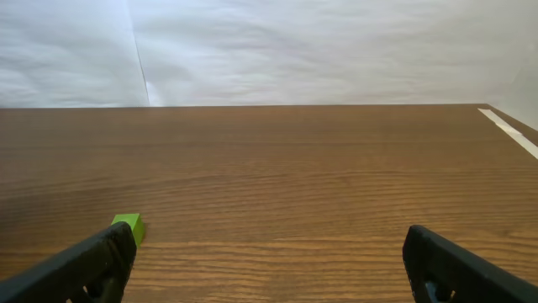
Is the green cube left or right of the gripper, and by how much?
Answer: 15.4 centimeters to the left
how much further forward from the fingertips to the green cube
Answer: 13.1 centimeters
